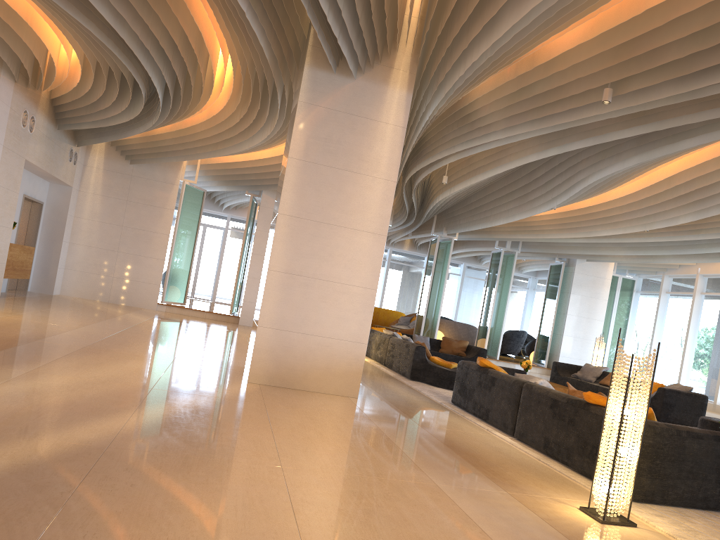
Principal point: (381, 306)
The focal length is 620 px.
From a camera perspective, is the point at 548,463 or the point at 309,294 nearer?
the point at 548,463

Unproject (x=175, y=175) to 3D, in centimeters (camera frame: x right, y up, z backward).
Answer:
(-525, 333, -1589)

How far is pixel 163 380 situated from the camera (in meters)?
6.01

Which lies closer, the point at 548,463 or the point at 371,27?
the point at 548,463

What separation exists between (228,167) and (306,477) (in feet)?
43.4

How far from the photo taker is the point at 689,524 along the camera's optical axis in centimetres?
407

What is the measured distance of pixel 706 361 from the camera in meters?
16.3

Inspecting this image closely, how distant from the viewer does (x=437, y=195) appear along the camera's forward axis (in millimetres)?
13087

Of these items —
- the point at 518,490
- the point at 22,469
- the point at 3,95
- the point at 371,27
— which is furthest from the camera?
the point at 3,95

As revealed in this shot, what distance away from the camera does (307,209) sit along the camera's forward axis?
22.6ft

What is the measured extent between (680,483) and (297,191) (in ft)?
15.2

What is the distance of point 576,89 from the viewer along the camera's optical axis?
6640mm

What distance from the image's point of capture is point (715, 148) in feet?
28.3

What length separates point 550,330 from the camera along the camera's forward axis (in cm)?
1864

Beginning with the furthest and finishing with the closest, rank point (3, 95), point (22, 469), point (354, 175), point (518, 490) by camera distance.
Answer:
point (3, 95)
point (354, 175)
point (518, 490)
point (22, 469)

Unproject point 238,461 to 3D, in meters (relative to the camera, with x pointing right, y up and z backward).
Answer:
(-0.85, -0.93, -3.71)

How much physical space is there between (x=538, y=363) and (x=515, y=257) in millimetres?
3395

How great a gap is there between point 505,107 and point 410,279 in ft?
57.1

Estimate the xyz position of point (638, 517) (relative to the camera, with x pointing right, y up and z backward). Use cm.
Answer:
(167, -138, -407)

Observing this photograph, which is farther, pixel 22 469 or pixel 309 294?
pixel 309 294

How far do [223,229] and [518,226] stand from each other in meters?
12.0

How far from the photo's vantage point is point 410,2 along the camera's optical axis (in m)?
6.12

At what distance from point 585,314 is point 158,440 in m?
16.4
